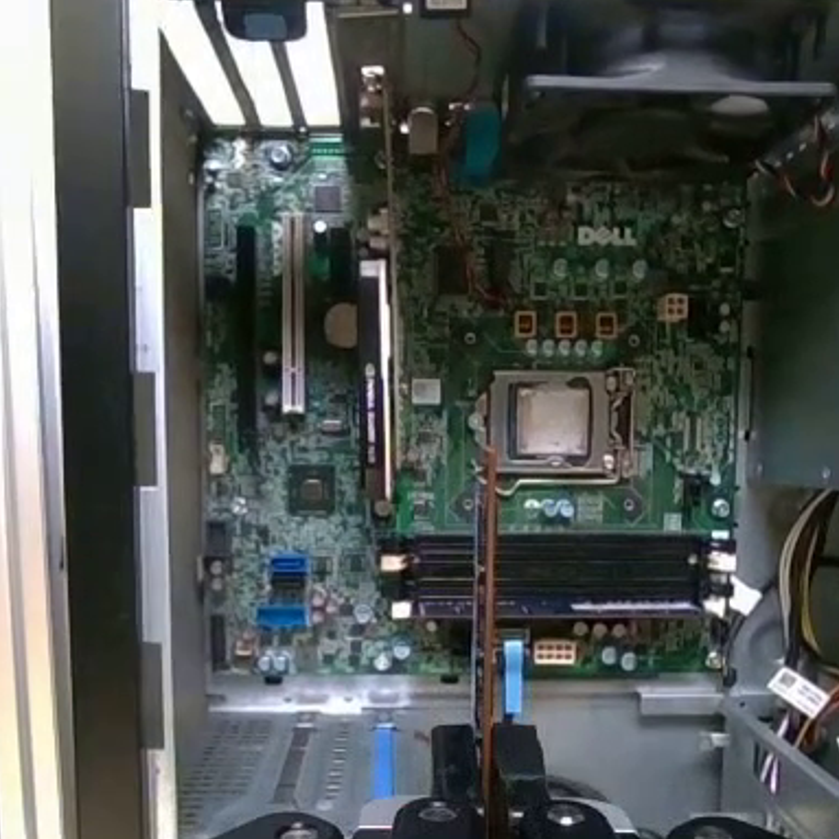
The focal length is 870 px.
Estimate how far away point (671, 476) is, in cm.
40.2
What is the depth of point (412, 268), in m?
0.389
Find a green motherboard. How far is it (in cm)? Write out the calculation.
Pixel: (596, 288)
Opposite edges: (206, 410), (734, 405)
Apparent span = √((734 − 206)² + (410 − 405)²) = 528 px
Actual span ≈ 24.2 cm
Distance = focal length × actual span ÷ apparent span = 870 × 24.2 ÷ 528 = 39.9 cm
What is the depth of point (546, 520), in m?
0.403
